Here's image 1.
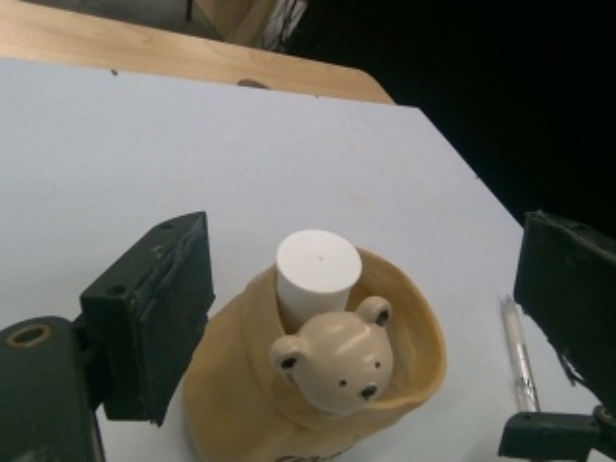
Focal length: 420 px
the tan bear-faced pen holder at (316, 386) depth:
11 cm
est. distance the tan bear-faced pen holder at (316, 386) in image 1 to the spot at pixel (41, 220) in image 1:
16 cm
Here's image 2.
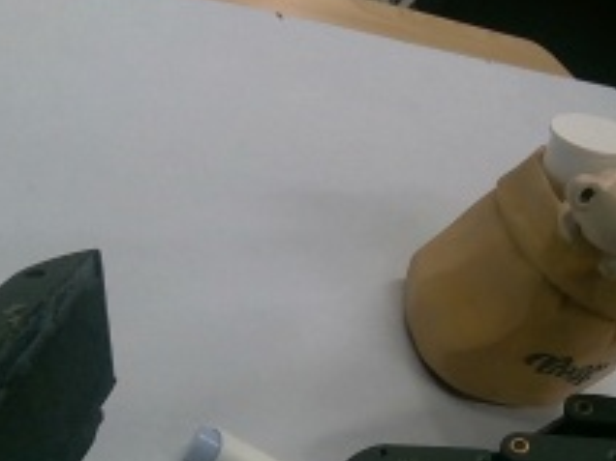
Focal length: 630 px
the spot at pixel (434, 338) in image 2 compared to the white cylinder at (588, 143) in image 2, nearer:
The white cylinder at (588, 143) in image 2
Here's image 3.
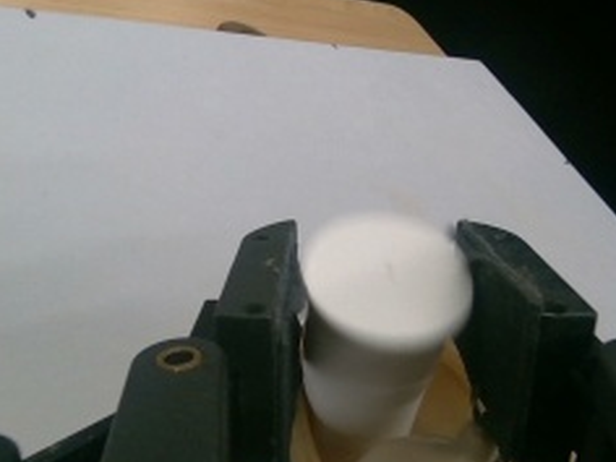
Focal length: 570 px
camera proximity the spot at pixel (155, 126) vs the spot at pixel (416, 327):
The spot at pixel (416, 327)
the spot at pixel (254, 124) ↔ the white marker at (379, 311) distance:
22 cm
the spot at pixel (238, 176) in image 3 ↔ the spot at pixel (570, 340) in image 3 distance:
20 cm
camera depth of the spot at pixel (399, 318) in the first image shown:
18 cm
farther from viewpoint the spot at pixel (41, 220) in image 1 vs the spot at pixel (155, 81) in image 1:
The spot at pixel (155, 81) in image 1
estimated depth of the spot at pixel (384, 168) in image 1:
40 cm
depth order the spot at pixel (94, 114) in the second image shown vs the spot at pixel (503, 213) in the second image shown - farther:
The spot at pixel (94, 114) in the second image shown
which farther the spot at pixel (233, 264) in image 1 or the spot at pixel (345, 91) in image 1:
The spot at pixel (345, 91) in image 1
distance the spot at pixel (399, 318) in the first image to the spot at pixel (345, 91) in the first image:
40 cm
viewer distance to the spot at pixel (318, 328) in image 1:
11 cm
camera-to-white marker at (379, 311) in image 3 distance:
9 cm
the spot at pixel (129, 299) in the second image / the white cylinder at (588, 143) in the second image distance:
15 cm
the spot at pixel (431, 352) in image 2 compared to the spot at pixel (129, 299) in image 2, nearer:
The spot at pixel (129, 299) in image 2
